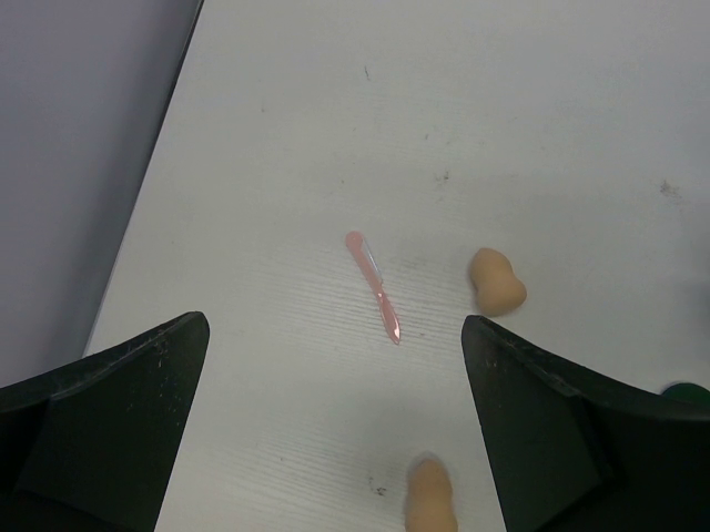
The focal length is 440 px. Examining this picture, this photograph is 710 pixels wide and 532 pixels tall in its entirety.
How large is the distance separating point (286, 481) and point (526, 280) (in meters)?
0.259

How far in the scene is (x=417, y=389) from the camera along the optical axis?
0.356 m

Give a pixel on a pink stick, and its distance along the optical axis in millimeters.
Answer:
[374, 287], 377 millimeters

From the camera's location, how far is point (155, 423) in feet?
0.363

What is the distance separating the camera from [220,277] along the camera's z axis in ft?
1.289

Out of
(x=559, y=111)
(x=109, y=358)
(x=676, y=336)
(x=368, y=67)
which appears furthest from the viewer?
(x=368, y=67)

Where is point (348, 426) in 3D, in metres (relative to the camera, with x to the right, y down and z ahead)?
(-0.001, 0.126, 0.355)

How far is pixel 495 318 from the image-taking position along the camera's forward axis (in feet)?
1.183

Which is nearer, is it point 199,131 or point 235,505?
point 235,505

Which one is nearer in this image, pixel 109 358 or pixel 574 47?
pixel 109 358

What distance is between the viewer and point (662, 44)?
40.0cm

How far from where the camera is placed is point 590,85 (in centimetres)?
39.8

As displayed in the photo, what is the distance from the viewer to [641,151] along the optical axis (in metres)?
0.381

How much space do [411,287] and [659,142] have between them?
10.13 inches

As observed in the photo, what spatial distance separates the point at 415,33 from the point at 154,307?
364 mm

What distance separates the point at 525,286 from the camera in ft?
1.123

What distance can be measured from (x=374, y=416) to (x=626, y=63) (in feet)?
1.298

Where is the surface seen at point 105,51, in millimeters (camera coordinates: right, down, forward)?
(-233, -211, 407)
